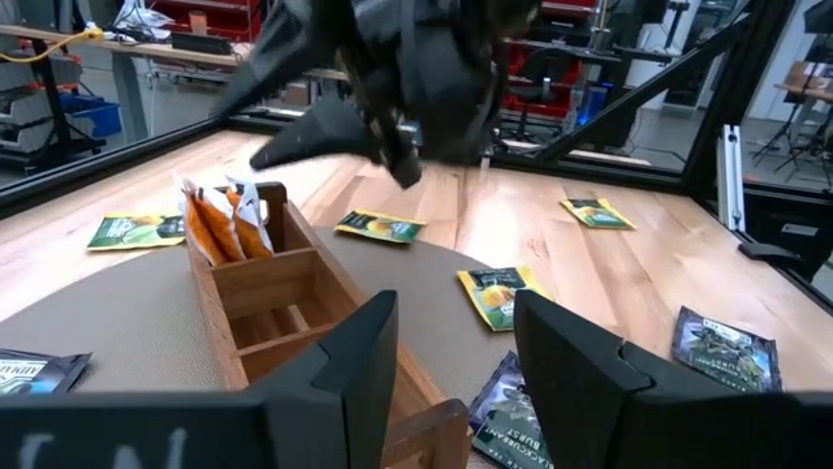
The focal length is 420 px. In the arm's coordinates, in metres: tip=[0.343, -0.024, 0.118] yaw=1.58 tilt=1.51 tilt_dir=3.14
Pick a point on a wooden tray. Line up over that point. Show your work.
Wooden tray: at (280, 300)
Spot straight below the gripper: below the picture
Offset right in the picture ≈ -0.086 m
Offset up in the picture ≈ 0.134 m
Picture right, in the arm's axes = (cos(yaw), sin(yaw)) = (cos(1.58), sin(1.58)) = (-0.009, 1.000)
Picture up, in the arm's axes = (-sin(yaw), cos(yaw)) = (-1.000, -0.009)
Move = offset right × picture right + offset up × picture up = -0.086 × (-0.009, 1.000) + 0.134 × (-1.000, -0.009) = (-0.133, -0.087) m
New position = tip + move = (0.343, -0.024) + (-0.133, -0.087) = (0.210, -0.111) m
Length of the move = √((-0.133)² + (-0.087)²) = 0.159 m
Lined up to begin with (within 0.02 m)? 0.159 ≥ 0.02, so no
